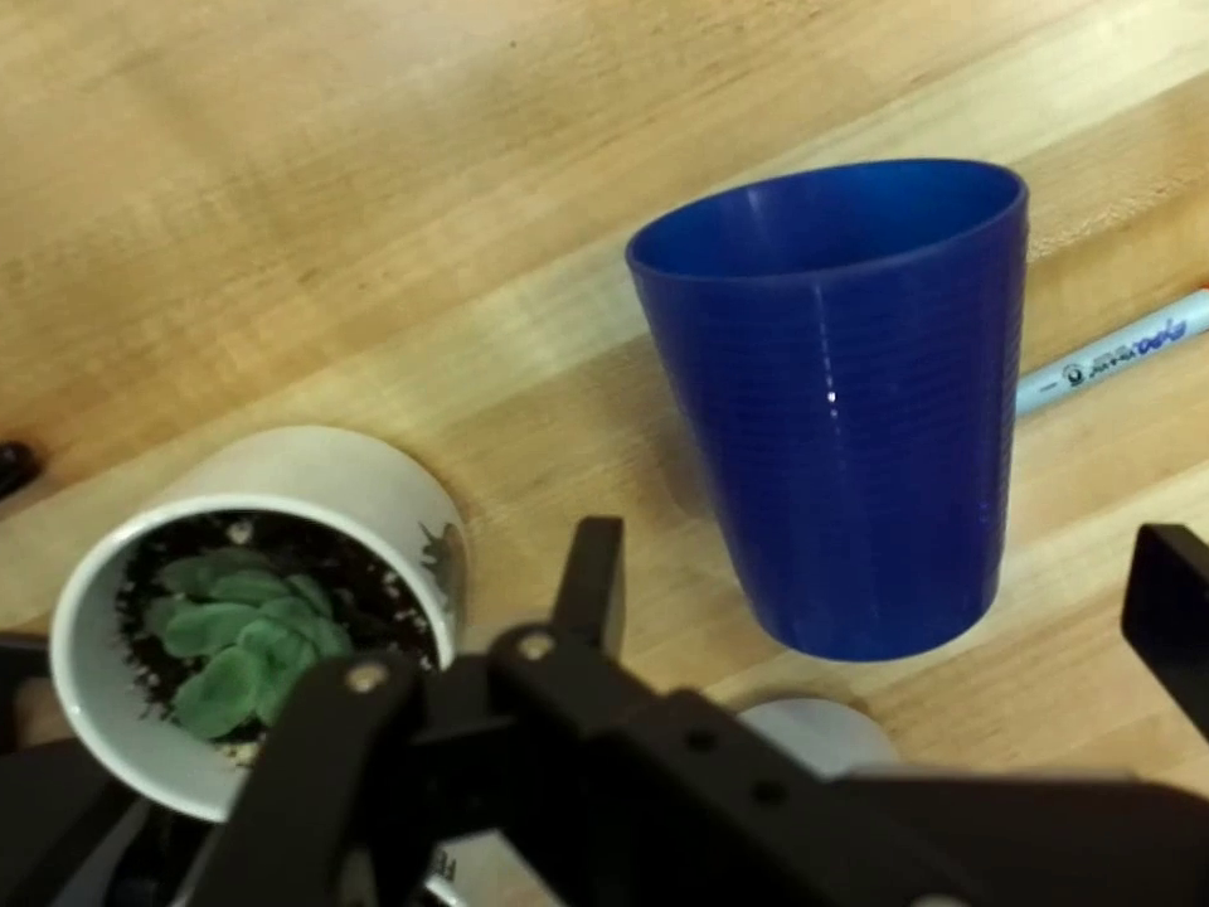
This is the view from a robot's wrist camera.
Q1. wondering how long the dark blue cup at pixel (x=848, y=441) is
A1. 0.112 meters.

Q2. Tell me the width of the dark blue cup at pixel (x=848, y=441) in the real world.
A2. 0.068 meters.

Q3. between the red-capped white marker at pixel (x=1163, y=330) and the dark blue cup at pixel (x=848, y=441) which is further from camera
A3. The red-capped white marker.

